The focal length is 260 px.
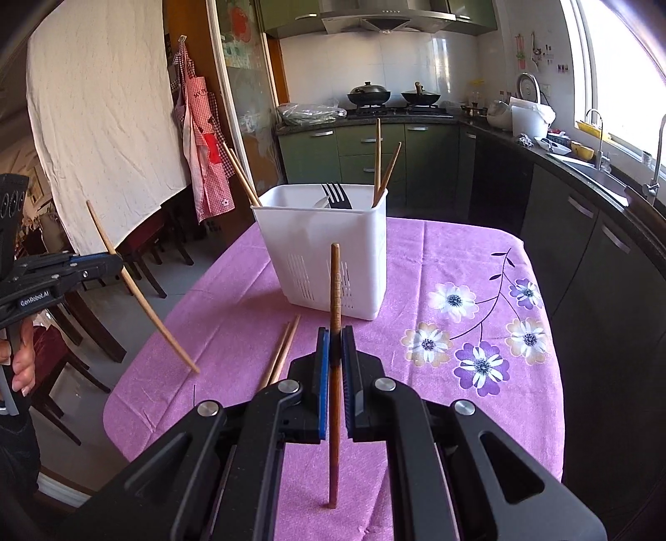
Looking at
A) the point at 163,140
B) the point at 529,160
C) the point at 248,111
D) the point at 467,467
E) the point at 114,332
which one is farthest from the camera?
the point at 114,332

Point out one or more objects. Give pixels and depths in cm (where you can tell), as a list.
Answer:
- purple floral cloth (457,258): 39.2 cm
- dark brown chopstick (335,291)
- white utensil caddy (320,254): 27.4 cm
- black fork (339,195): 28.3 cm
- pale wooden chopstick (135,289)

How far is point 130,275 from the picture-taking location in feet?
6.100

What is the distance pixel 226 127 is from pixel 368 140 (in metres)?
0.944

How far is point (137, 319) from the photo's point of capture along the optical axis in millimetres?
1446

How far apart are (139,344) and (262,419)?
5.742ft

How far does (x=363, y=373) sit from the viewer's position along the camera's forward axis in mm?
88

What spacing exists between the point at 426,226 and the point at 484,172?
111.0 centimetres

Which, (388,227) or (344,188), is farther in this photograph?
(388,227)

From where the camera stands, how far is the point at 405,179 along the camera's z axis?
67.60 inches

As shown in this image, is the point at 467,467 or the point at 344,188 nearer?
the point at 467,467

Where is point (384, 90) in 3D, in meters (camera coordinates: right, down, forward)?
(0.385, -1.327, 1.469)

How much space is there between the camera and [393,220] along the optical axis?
51.2 cm

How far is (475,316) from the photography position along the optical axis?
298mm

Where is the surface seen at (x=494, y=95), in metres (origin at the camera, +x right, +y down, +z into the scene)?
(1.279, -1.402, 1.319)

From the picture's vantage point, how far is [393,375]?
0.259 metres

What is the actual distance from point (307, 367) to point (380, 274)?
20.0 cm

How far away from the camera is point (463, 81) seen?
1.536 m
